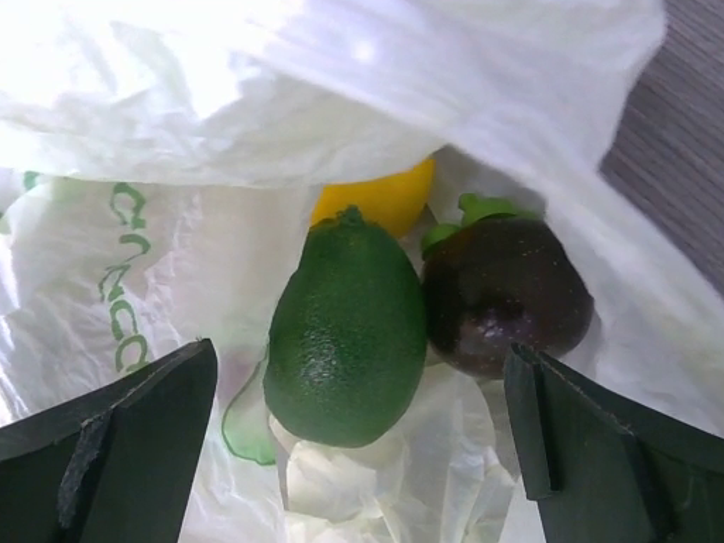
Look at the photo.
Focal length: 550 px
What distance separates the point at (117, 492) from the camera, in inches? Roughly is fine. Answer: approximately 4 in
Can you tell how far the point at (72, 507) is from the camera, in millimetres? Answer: approximately 83 mm
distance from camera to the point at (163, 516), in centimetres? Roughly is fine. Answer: approximately 11 cm
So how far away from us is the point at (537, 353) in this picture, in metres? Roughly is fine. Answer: approximately 0.13 m
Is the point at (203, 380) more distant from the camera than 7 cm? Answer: yep
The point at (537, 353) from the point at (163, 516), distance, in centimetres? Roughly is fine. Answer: approximately 9 cm
